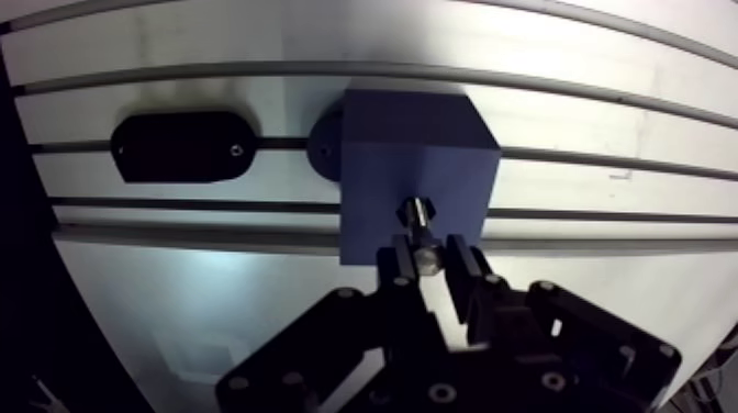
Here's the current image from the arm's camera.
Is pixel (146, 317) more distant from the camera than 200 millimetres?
Yes
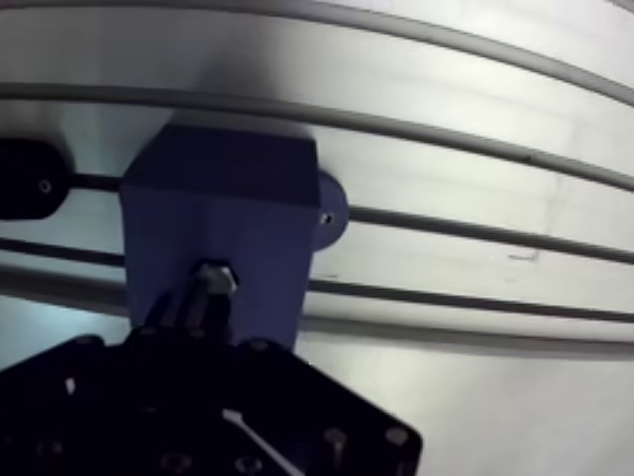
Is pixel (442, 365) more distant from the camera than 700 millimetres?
No
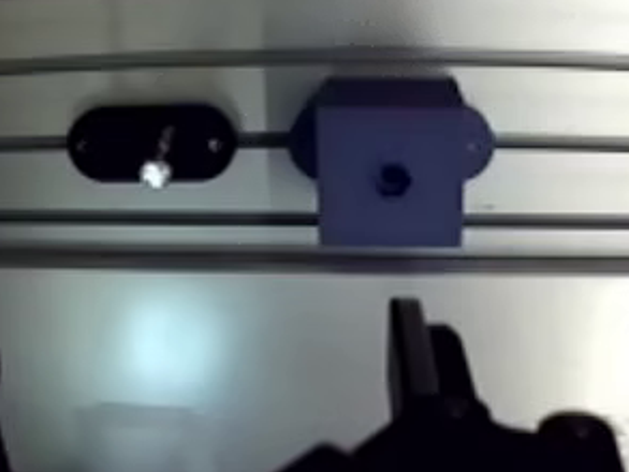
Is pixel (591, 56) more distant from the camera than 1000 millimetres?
No
